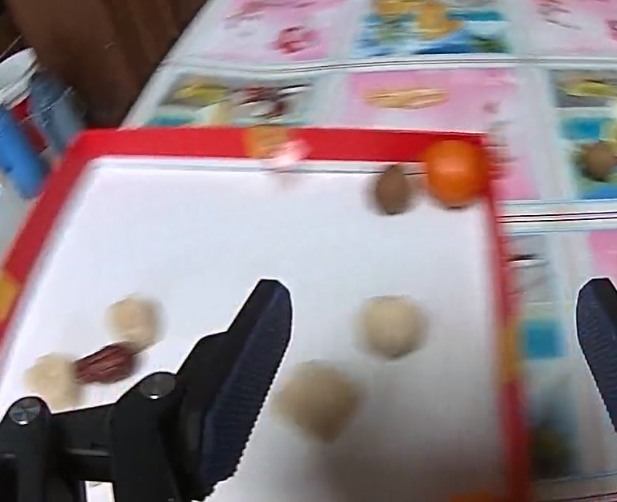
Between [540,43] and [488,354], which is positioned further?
[540,43]

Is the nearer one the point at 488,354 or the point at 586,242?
the point at 488,354

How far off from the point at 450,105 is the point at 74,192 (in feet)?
0.85

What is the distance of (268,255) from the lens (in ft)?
0.84

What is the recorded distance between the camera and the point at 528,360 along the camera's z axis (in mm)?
199

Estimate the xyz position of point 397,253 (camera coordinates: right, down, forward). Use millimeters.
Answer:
(44, 1, 242)

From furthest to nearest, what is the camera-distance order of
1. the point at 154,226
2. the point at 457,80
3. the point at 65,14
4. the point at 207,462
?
1. the point at 65,14
2. the point at 457,80
3. the point at 154,226
4. the point at 207,462

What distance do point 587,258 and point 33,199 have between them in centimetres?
178.9

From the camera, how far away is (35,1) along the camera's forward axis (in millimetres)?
1287

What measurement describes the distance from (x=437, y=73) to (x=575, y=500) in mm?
289

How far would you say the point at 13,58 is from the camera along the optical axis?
1582 mm

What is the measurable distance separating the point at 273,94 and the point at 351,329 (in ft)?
0.67

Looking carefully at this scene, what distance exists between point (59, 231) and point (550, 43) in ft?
1.25

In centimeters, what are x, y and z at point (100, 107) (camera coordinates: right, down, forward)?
(-76.4, -46.1, 160.5)

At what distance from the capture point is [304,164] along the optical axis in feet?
0.94

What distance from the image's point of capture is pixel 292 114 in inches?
13.22

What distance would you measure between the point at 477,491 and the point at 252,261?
15.2cm

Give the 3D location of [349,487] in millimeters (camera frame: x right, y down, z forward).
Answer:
(11, 94, 180)

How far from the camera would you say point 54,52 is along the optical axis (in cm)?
145.0

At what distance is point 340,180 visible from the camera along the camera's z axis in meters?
0.28

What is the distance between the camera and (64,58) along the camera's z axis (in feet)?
4.79

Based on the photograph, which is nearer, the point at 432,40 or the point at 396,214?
the point at 396,214

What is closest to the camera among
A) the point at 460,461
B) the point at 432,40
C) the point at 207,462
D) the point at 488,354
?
the point at 207,462
